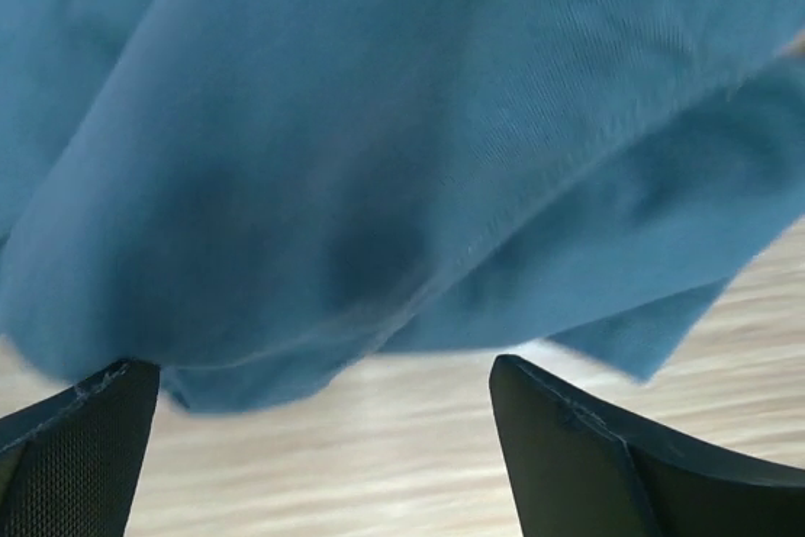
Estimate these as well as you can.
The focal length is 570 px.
- finger-to-cloth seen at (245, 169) gap: 5.6cm
